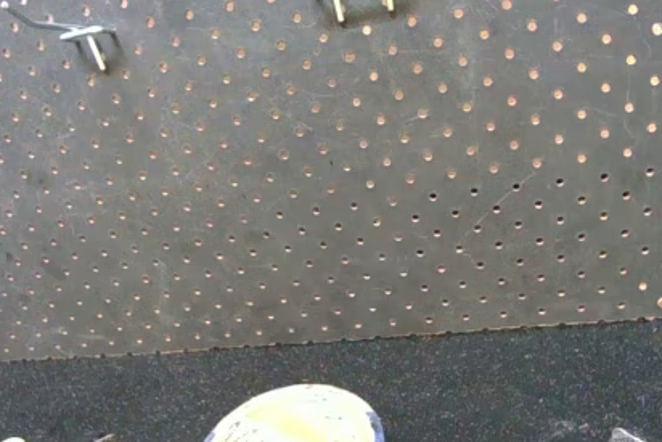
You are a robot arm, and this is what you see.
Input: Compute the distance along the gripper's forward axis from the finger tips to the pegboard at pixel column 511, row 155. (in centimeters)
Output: 23.9 centimeters
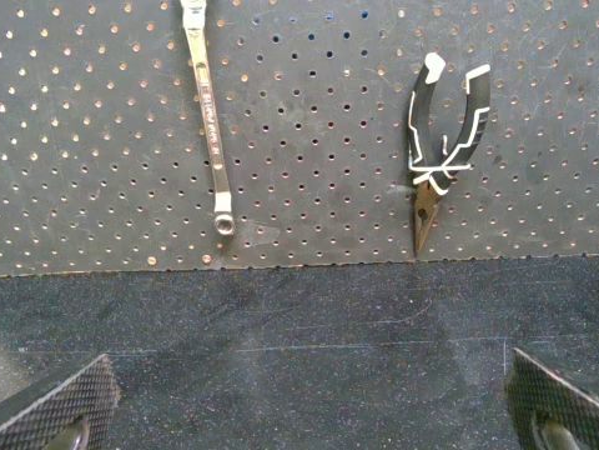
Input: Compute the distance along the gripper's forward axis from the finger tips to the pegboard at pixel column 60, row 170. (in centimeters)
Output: 24.0 centimeters
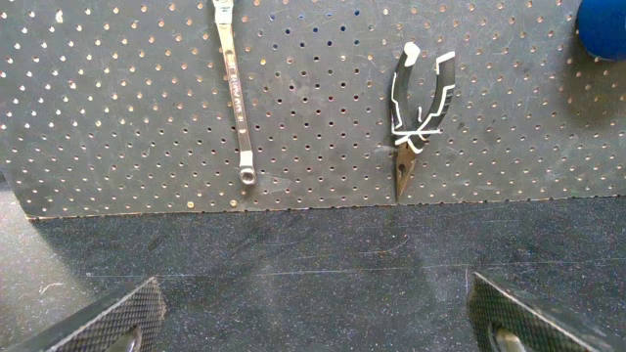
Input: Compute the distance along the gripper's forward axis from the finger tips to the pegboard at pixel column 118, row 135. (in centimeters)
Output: 24.0 centimeters
